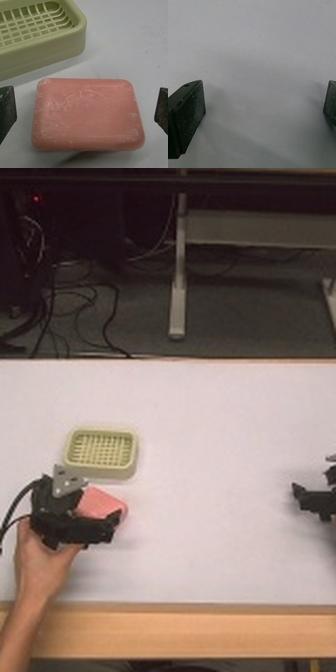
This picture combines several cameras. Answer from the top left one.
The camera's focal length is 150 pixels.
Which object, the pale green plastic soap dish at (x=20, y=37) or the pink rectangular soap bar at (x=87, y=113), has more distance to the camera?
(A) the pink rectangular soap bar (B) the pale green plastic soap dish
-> B
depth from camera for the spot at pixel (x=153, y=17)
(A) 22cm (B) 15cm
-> A
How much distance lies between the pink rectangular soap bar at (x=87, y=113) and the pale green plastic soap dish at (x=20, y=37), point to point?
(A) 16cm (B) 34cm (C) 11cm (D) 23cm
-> C
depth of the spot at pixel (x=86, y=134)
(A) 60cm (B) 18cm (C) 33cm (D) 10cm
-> D
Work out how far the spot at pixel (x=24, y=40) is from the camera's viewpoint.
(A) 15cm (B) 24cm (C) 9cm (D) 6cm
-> A
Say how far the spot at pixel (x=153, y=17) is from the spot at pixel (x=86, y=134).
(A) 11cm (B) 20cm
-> B
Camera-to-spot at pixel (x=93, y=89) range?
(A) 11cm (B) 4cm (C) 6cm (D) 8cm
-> A
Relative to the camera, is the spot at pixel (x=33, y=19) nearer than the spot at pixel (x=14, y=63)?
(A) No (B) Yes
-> A
